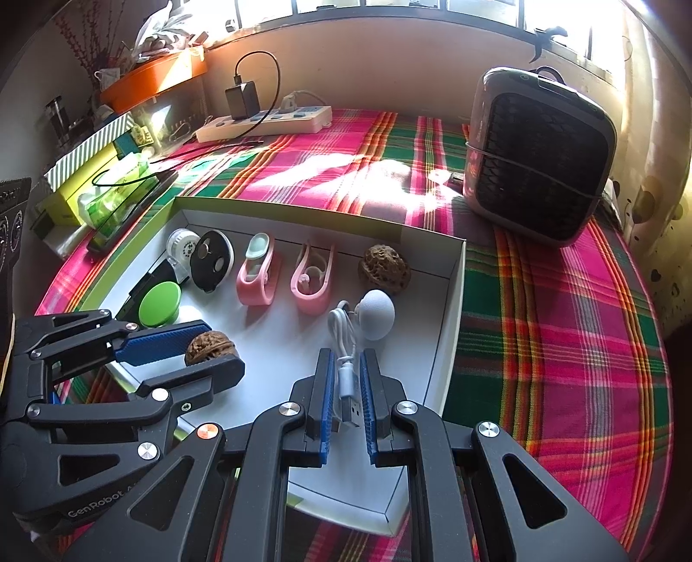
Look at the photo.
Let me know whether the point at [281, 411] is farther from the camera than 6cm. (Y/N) Y
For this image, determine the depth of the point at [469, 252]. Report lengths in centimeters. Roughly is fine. approximately 18cm
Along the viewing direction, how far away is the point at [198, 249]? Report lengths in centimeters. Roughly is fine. approximately 16cm
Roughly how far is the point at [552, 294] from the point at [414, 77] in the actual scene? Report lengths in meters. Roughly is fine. approximately 0.43m
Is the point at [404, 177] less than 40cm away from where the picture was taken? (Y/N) Y
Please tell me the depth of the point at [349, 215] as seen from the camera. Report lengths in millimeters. approximately 157mm
